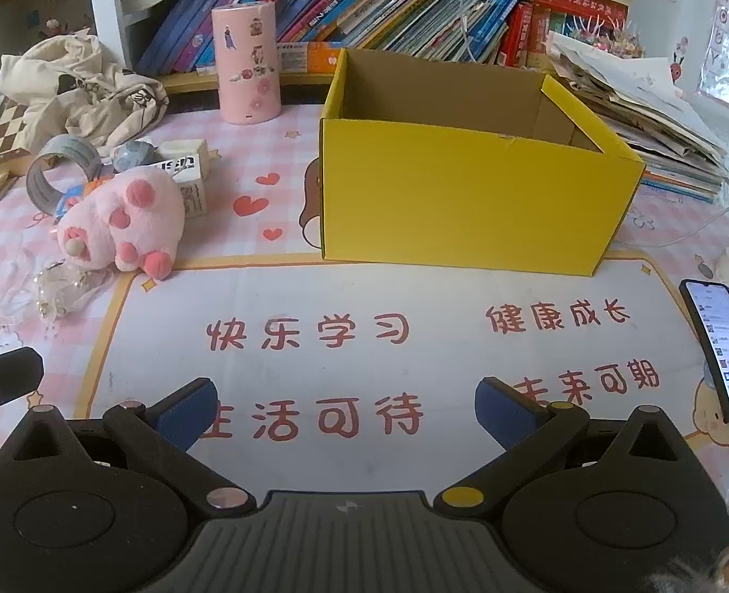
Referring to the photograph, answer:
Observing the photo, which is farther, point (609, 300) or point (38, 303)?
point (609, 300)

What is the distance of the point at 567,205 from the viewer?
0.267m

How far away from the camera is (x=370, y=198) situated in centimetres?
27.1

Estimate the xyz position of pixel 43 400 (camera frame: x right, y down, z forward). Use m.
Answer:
(-0.223, 0.075, 0.207)

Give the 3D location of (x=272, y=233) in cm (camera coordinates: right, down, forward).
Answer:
(-7.9, -5.4, 33.6)

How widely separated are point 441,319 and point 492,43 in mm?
554

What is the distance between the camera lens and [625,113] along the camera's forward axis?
41.6 cm

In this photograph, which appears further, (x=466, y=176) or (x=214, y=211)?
(x=214, y=211)

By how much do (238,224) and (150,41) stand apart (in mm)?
473

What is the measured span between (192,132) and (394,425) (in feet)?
1.499

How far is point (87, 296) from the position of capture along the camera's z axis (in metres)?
0.272

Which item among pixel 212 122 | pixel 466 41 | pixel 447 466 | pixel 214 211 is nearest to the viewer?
pixel 447 466

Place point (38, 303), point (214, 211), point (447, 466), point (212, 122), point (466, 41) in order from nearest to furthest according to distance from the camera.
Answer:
point (447, 466) → point (38, 303) → point (214, 211) → point (212, 122) → point (466, 41)

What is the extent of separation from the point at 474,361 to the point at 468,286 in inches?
2.72

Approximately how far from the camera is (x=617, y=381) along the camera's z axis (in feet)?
0.821

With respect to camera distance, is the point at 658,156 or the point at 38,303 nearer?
the point at 38,303

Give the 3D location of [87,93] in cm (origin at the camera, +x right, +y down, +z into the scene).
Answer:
(-38.4, -28.2, 40.7)

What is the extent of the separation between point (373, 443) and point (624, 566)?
0.190 m

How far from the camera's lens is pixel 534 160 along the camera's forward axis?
241 mm

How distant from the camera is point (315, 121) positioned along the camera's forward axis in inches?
19.67

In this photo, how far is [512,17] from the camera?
0.524 meters

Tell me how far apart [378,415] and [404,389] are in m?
0.024

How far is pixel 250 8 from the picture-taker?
0.376 m
